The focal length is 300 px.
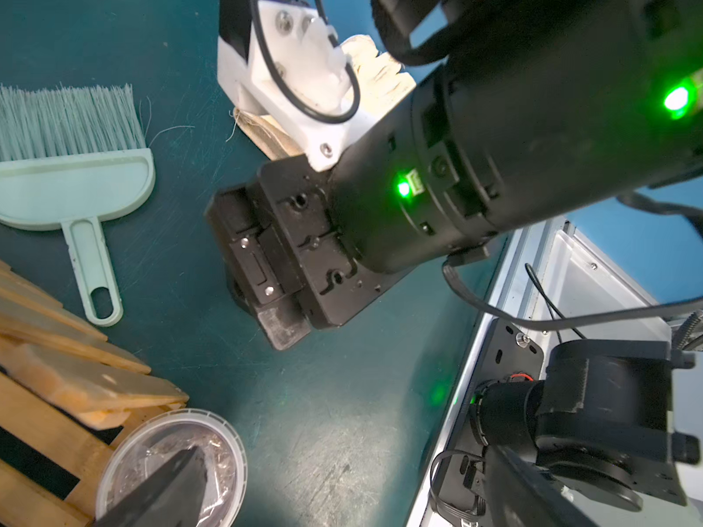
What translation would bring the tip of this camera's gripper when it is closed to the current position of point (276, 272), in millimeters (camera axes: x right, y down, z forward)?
(-29, -53, 30)

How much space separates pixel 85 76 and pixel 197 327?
23.2 cm

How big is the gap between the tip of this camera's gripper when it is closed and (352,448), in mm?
166

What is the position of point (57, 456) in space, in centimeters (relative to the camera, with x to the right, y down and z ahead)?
(-17.1, 10.5, 16.0)

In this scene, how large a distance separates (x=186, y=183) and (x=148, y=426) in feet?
0.618

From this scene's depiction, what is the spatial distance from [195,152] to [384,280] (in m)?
0.237

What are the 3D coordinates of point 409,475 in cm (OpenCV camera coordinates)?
(5.0, 17.0, 24.3)

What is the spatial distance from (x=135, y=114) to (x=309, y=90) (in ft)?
0.736

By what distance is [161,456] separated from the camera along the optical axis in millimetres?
146

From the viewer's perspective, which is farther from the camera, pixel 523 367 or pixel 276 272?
pixel 523 367

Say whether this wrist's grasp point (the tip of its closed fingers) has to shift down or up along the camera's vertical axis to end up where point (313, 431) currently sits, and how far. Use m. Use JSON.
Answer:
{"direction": "down", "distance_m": 0.069}

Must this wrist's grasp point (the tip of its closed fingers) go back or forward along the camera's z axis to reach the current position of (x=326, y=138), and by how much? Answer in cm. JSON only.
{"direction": "forward", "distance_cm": 4.0}

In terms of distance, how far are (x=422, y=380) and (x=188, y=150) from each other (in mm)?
295

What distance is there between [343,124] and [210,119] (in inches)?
8.52

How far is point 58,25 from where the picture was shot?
0.273 metres

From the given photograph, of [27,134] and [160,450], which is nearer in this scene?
[160,450]

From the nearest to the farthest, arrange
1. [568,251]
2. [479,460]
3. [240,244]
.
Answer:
[240,244], [479,460], [568,251]

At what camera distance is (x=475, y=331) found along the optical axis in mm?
316

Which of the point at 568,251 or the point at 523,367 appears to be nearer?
the point at 523,367

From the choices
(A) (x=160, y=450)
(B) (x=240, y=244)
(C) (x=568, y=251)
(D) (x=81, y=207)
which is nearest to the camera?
(B) (x=240, y=244)

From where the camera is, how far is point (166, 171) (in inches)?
10.21

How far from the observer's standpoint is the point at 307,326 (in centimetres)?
12.9

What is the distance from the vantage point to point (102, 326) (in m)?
0.200

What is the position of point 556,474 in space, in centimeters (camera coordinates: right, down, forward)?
(13.8, 13.3, 19.3)

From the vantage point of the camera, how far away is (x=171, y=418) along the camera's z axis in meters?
0.154

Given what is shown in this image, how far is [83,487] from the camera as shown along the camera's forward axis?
15.9cm

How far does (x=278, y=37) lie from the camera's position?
12.3 centimetres
